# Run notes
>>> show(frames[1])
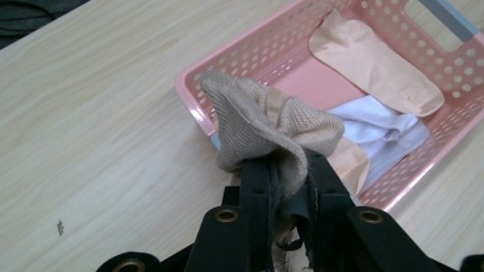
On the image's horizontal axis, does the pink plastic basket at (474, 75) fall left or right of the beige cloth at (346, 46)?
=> Right
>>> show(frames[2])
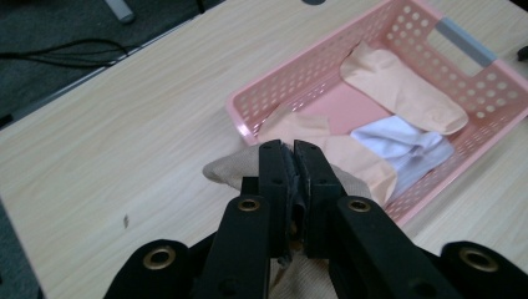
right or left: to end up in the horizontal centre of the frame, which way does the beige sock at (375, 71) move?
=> Left
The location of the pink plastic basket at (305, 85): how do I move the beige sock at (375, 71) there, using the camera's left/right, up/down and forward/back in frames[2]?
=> 4.2 inches left; 1.0 inches down; 0.6 inches back
